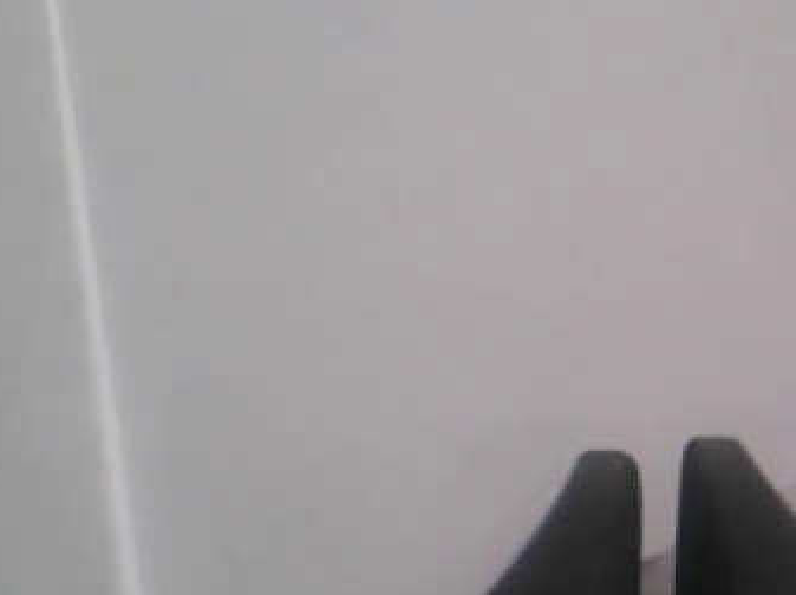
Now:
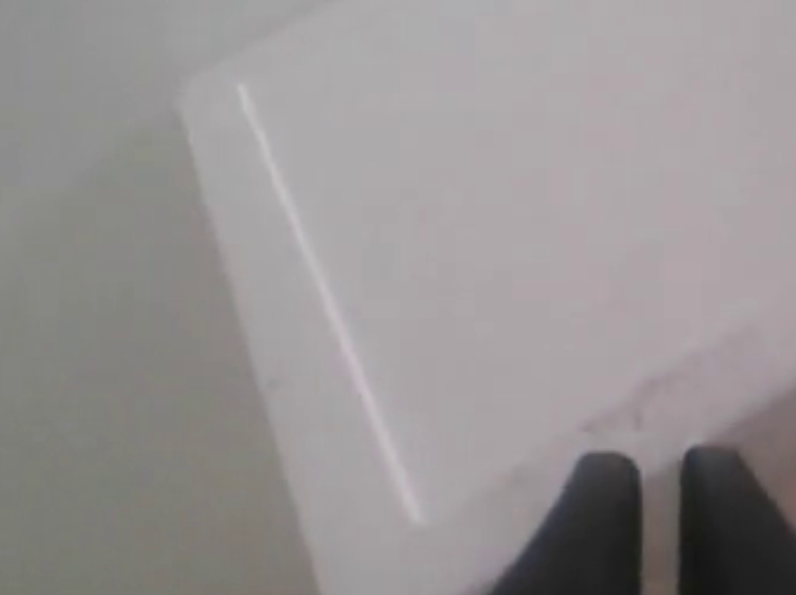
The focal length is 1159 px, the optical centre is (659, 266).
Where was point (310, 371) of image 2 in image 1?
[42, 449]
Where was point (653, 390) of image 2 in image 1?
out of view
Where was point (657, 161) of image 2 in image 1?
[616, 187]
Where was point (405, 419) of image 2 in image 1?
[169, 563]
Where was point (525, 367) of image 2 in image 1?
[374, 501]
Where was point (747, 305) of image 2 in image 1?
hidden
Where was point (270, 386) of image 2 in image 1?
out of view
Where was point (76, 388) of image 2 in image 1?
out of view
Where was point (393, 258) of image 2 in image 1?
[209, 272]
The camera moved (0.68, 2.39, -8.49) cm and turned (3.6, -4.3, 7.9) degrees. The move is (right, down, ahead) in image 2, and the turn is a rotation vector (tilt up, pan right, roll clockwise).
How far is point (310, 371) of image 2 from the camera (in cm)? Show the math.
Same point in image 1: (42, 449)
Lens distortion: small
Without the rotation = (42, 449) rotated by (-3.6, 4.3, -7.9) degrees = (176, 592)
Parallax in y = 592 - 371 = 221 px
Pixels from centre = 592 - 266 = 326 px
Depth = (focal length × move down - pixels from centre × move ahead) / parallax = (1159 × 2.39 - 326 × (-8.49)) / 221 = (2770.01 - (-2767.74)) / 221 = 5537.75 / 221 = 25.1 cm
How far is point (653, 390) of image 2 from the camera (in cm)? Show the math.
Same point in image 1: out of view, so can't triangulate
Depth by eye ≈ 21.9 cm
